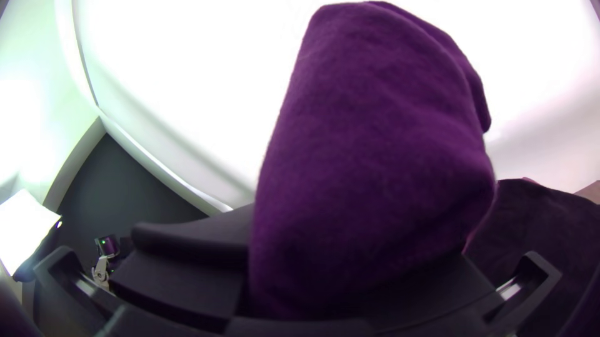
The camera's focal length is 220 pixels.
how far is it the surface at column 148, row 211 to the surface at column 223, row 171
(in cm)
96.0 centimeters

What's the camera's distance to the surface at column 223, row 171, in cm?
76.5 centimeters

How far into the scene is the surface at column 244, row 175, counting from the camera, in cm?
73.0 centimeters

I need the depth offset of the surface at column 148, row 211 relative to the surface at column 182, row 173, please. (in cm)
18.9 centimeters

Range to the surface at column 224, row 105, in cm?
46.6 centimeters

depth of the surface at column 172, row 79
(in cm)
45.7 centimeters

Find the distance between the surface at column 244, row 175 and the surface at column 164, row 63. (in cm)
45.8 centimeters

